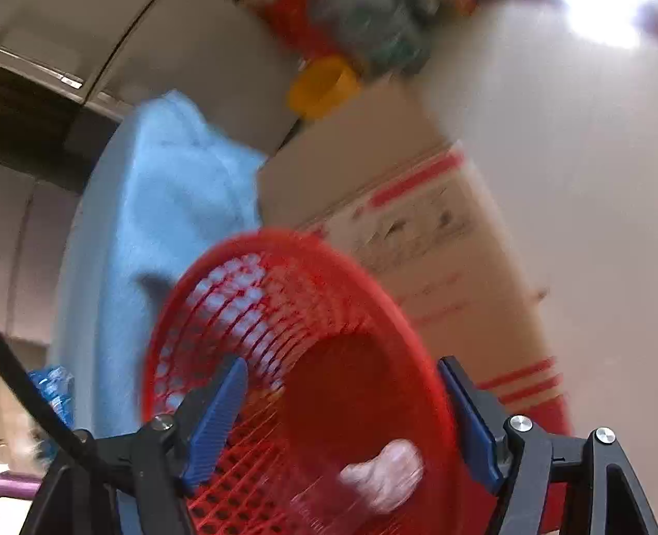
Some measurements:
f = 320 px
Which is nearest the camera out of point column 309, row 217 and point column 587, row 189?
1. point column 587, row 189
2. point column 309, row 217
2.

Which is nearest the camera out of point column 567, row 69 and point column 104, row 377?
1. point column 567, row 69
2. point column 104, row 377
2.

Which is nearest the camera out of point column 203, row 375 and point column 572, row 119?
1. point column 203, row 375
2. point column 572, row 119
1.

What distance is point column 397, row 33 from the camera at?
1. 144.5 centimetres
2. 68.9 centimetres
2.

